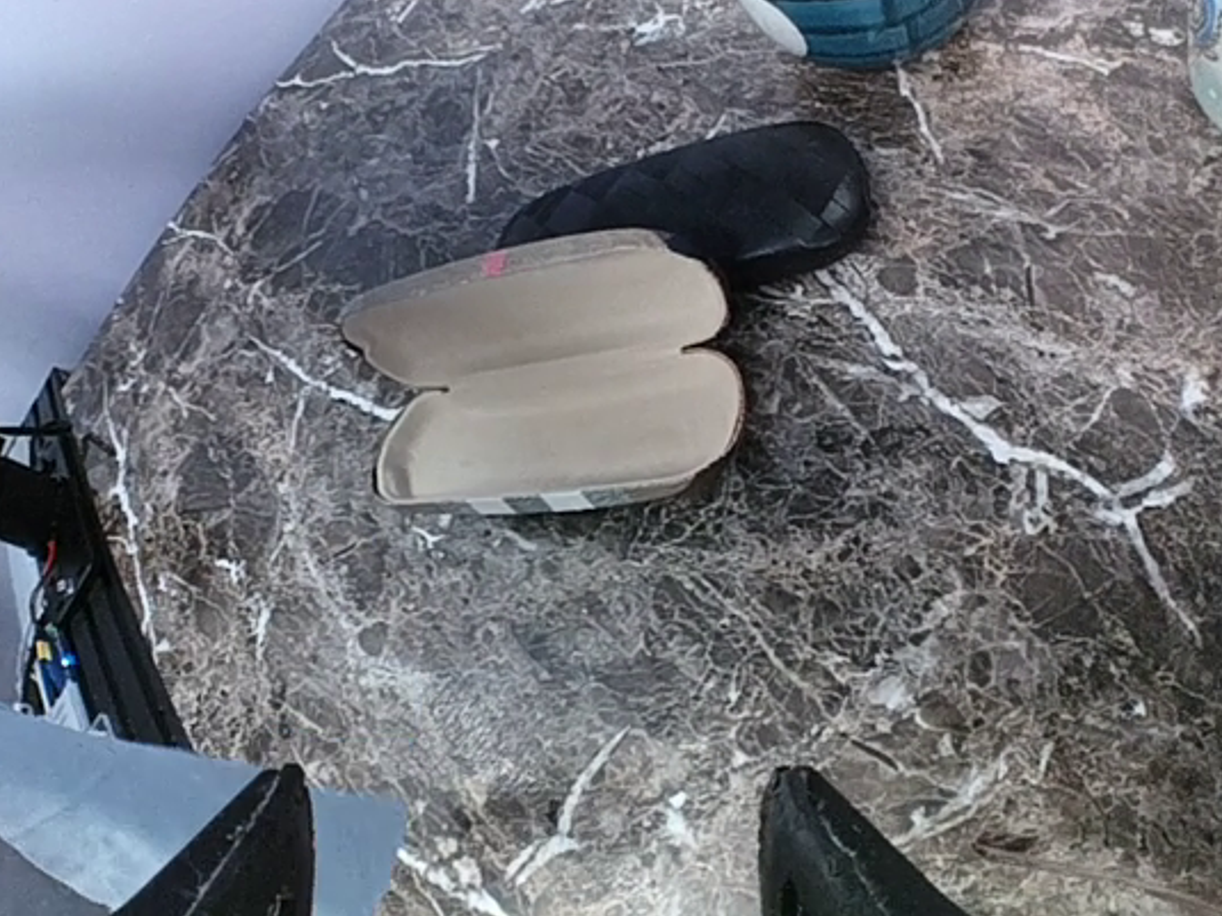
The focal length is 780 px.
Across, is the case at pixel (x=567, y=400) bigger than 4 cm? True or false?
True.
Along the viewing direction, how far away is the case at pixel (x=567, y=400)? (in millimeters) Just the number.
319
